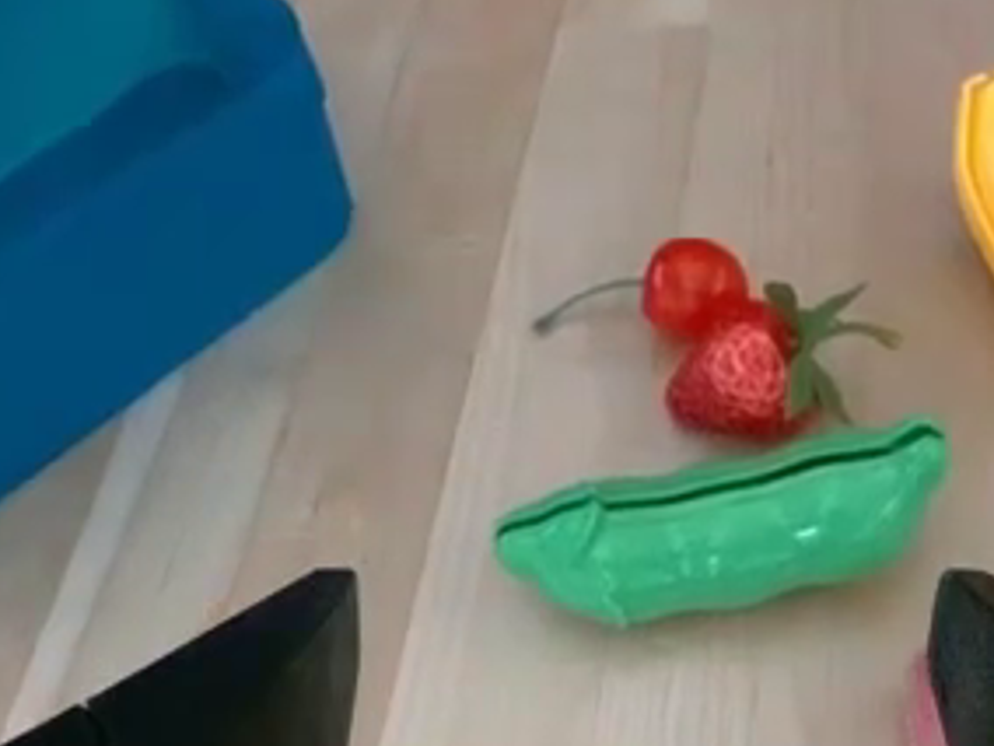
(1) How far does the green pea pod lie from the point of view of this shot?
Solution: 225 mm.
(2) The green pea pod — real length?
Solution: 84 mm.
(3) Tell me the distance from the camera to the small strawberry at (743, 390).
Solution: 244 mm.
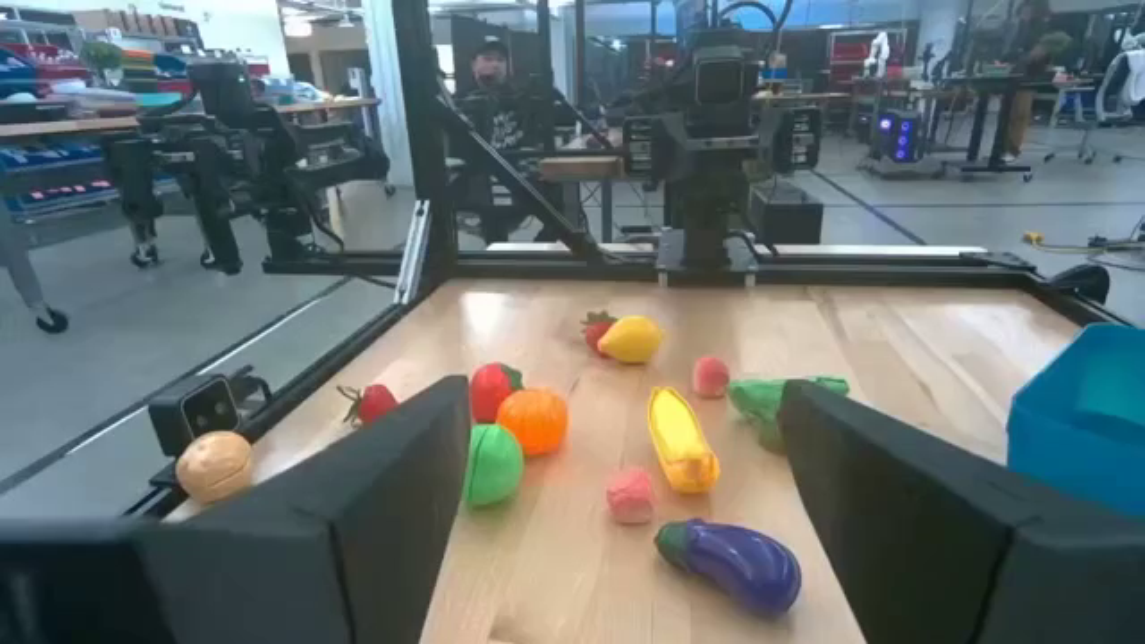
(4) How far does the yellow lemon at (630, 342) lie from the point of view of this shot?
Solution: 529 mm.
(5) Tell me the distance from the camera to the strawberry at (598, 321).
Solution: 567 mm.
